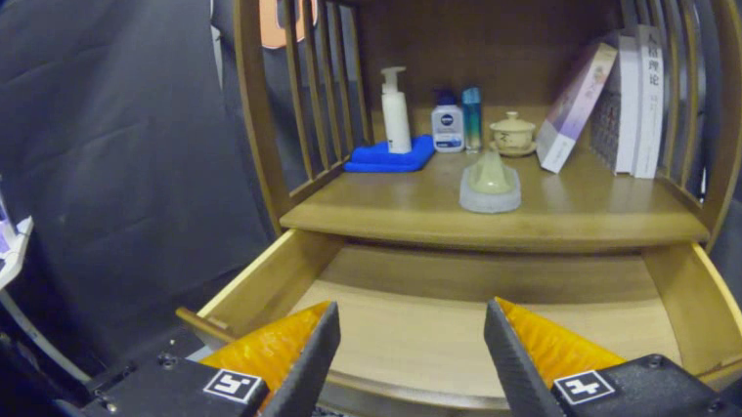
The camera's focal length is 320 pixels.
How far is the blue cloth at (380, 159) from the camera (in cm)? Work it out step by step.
Actual size ≈ 16.2 cm
Edges: (345, 165), (434, 150)
Size in pixels = √((434 - 345)² + (165 - 150)²) = 90 px
Distance = focal length · actual size / size in pixels = 320 · 16.2 / 90 = 57.6 cm
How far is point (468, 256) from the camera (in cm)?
45.5
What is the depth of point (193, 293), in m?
0.88
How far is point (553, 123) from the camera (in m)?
0.47
